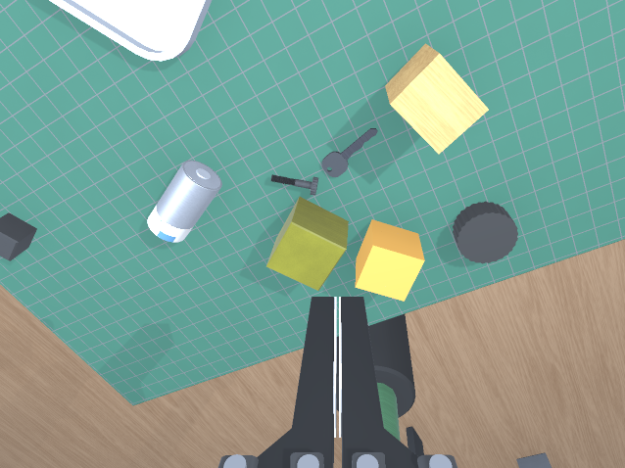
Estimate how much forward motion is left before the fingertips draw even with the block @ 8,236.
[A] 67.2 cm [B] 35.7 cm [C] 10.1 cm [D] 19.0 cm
D
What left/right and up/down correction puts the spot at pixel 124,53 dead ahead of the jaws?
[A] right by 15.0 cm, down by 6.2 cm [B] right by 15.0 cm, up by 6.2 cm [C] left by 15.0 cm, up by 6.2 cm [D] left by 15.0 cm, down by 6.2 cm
C
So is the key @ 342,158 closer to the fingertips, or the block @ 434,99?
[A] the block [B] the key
A
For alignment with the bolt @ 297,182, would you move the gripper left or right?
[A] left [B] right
A
